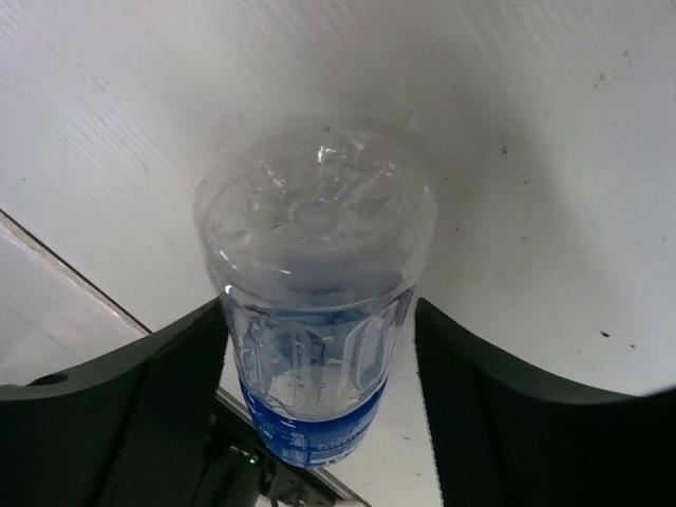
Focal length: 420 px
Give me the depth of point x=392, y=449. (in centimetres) Point x=392, y=449 sits about 29.1 cm away.
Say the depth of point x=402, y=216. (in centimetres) Somewhere near 15.4 cm.
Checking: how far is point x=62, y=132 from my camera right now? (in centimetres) The camera is 18.5 cm from point x=62, y=132.
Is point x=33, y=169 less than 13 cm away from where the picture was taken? Nope.
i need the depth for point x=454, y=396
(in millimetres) Somewhere near 93 mm.
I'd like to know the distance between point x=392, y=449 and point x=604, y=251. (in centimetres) roughly 20.8 cm
